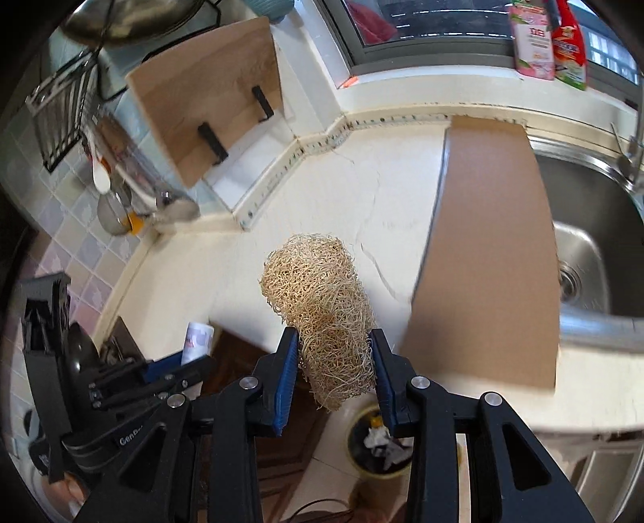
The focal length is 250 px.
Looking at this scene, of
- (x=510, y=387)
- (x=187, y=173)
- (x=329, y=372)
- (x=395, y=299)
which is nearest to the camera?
(x=329, y=372)

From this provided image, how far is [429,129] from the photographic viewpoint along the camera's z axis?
42.3 centimetres

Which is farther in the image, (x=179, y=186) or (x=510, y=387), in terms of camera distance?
(x=179, y=186)

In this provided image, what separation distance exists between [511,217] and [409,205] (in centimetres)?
13.6

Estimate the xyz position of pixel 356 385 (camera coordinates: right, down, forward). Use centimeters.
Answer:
(1.2, 4.8, 10.3)

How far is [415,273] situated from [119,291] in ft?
2.943

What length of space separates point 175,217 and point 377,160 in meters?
0.483

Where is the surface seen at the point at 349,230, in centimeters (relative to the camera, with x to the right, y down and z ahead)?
(2.6, -6.0, 31.9)

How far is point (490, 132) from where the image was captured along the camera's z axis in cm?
33.4

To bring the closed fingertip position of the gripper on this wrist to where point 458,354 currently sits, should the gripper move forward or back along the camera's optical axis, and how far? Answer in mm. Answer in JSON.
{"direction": "forward", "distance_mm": 57}

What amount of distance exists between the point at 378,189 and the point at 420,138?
179mm

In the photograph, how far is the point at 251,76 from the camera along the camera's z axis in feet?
1.140

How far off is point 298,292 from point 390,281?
162mm

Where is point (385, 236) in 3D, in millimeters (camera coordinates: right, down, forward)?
(66, -48, 292)

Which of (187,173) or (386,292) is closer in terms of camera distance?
(386,292)

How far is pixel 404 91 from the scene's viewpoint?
436mm

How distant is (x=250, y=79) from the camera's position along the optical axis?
0.349 metres

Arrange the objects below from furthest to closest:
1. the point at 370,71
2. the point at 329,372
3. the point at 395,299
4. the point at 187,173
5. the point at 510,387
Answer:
the point at 370,71 → the point at 187,173 → the point at 395,299 → the point at 510,387 → the point at 329,372

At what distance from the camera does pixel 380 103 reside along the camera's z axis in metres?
0.485

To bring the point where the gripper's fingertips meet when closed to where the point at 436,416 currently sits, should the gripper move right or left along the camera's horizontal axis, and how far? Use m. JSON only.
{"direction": "right", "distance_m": 0.029}

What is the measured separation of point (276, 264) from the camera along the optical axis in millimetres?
123

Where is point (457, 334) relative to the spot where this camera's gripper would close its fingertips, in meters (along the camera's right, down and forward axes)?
(0.110, 0.014, 0.066)

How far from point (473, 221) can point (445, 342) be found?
0.148 meters

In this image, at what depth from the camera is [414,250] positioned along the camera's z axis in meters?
0.267

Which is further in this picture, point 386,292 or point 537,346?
point 386,292

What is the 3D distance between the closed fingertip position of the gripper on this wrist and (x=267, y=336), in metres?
0.170

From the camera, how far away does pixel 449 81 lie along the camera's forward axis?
369 mm
